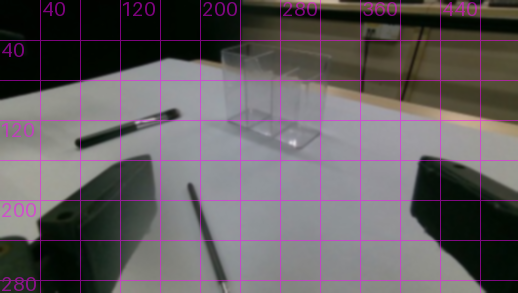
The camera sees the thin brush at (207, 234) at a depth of 21.1 cm.
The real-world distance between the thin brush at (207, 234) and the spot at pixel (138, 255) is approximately 5.3 cm.
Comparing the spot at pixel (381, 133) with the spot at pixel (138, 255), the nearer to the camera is the spot at pixel (138, 255).
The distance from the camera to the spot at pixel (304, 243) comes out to 20.8 cm.
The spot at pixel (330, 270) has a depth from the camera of 18.8 cm.
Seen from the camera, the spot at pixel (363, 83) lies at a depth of 147.4 cm.
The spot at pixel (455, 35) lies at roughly 117.9 cm from the camera.
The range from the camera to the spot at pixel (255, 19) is 162.8 cm.
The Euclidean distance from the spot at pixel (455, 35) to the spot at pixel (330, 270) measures 141.9 cm.
